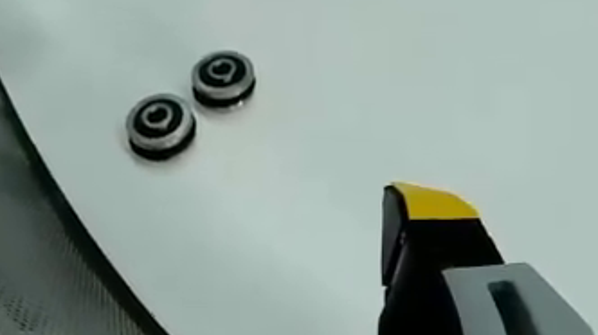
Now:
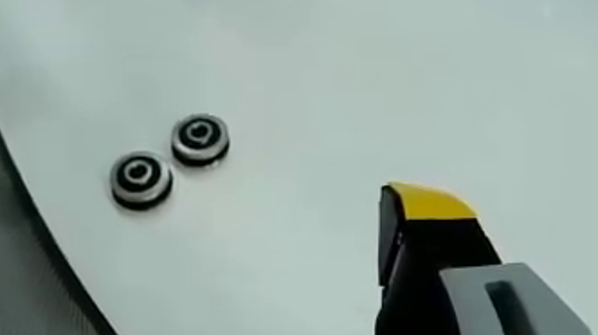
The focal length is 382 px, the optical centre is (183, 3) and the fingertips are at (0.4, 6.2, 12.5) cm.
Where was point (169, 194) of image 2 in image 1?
[192, 138]
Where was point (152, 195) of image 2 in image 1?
[173, 141]
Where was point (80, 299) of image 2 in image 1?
[103, 274]
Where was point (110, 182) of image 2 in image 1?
[127, 130]
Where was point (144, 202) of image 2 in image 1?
[165, 149]
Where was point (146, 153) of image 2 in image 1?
[166, 96]
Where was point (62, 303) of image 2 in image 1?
[83, 279]
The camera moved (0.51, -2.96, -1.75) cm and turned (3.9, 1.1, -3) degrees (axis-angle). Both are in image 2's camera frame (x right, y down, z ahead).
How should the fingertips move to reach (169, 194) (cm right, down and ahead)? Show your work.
Same point in image 1: (192, 138)
Lens distortion: too large to triangulate
Depth: about 24.4 cm
Right of the camera: about -0.9 cm
Down from the camera: about 13.4 cm
Offset = (right, down, depth) - fingertips = (-0.9, 13.4, 24.4) - (0.4, 6.2, 12.5) = (-1.3, 7.2, 11.9) cm
Between the fingers? no
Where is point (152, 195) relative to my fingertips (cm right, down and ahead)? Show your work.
Same point in image 1: (173, 141)
Lens distortion: too large to triangulate
Depth: about 22.6 cm
Right of the camera: about -2.0 cm
Down from the camera: about 12.5 cm
Offset = (right, down, depth) - fingertips = (-2.0, 12.5, 22.6) - (0.4, 6.2, 12.5) = (-2.4, 6.3, 10.1) cm
Between the fingers? no
